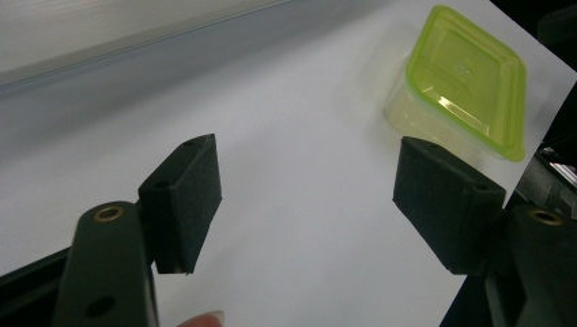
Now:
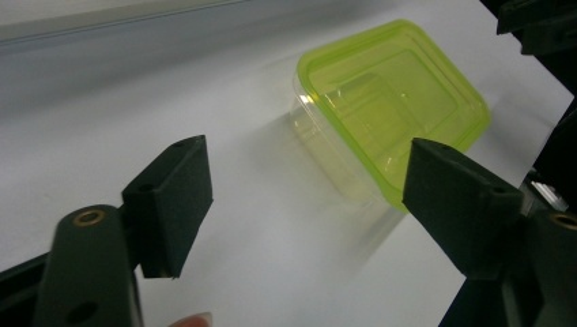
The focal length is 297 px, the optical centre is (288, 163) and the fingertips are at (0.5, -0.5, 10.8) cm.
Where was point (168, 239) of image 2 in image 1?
[182, 235]
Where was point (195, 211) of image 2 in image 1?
[206, 208]
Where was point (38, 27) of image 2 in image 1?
[59, 62]
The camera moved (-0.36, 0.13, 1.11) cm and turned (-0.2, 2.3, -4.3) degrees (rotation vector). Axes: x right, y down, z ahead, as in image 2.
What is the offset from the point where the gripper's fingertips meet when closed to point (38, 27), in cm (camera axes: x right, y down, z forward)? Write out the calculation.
In image 1: (59, 62)
Lens distortion: small, but there's too little parallax to triangulate reliably
Estimated depth ≈ 16.6 cm
Right of the camera ≈ -14.1 cm
Down from the camera ≈ -7.7 cm
From the fingertips = (right, down, depth) - fingertips = (-14.1, -7.7, 16.6) - (0.5, -0.5, 10.8) = (-14.6, -7.2, 5.8) cm
Between the fingers? no
